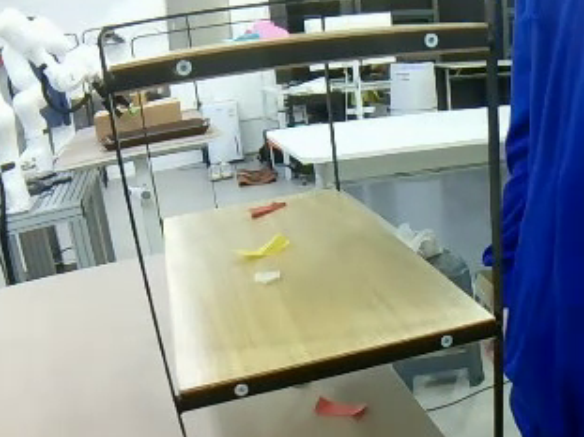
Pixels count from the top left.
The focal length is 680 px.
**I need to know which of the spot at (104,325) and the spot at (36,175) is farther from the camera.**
spot at (36,175)

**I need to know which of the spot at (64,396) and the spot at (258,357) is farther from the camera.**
spot at (64,396)

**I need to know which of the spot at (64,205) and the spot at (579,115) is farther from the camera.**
spot at (64,205)

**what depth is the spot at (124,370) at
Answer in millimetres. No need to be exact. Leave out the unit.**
766

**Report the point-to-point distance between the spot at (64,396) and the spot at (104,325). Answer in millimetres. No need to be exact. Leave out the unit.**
183

